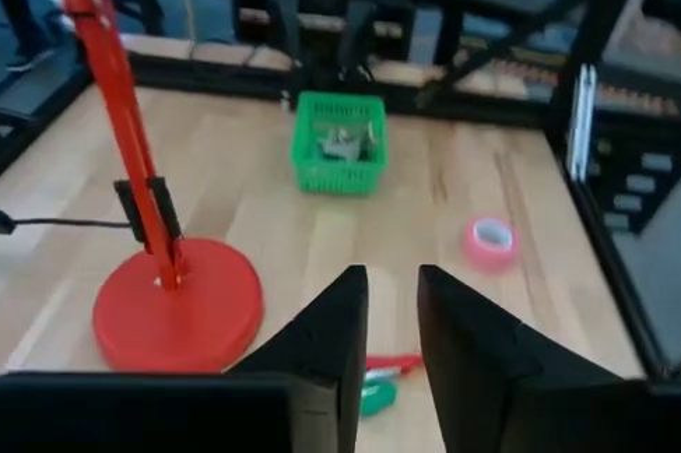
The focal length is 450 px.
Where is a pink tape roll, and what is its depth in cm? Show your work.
Location: (488, 241)
Opposite edges: (463, 243), (516, 243)
Size in pixels = 516 - 463 = 53 px
Physical size ≈ 5.8 cm
Distance from the camera = focal length × physical size / size in pixels = 450 × 5.8 / 53 = 49.2 cm
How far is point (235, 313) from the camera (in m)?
0.41
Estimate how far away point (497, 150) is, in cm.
68.4
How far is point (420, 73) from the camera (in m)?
0.82
